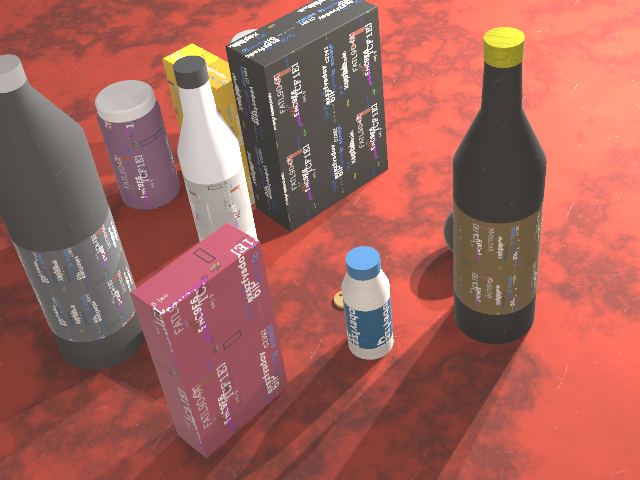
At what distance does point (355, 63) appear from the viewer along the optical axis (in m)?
0.949

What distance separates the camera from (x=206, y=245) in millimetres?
731

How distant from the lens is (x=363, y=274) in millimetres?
798

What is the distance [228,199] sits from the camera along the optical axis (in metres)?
0.914

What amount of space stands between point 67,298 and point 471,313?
0.363m

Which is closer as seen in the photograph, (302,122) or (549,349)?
(549,349)

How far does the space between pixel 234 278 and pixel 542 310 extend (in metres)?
0.326

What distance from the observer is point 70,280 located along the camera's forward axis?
809 mm

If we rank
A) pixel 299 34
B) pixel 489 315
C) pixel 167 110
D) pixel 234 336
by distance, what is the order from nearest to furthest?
pixel 234 336 < pixel 489 315 < pixel 299 34 < pixel 167 110

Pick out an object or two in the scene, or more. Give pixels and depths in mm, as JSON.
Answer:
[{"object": "jar", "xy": [137, 144], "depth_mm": 992}]

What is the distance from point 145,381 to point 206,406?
0.412 ft

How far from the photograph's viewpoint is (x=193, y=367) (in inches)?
28.85

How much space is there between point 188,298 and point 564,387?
0.349 meters

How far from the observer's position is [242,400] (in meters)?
0.804

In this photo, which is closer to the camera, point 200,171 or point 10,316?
point 200,171

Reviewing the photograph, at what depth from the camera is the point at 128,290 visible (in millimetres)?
865

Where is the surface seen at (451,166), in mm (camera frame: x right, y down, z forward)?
(151, -84, 1064)

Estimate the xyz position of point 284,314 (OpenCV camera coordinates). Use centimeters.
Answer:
(-3.5, 7.4, 91.8)
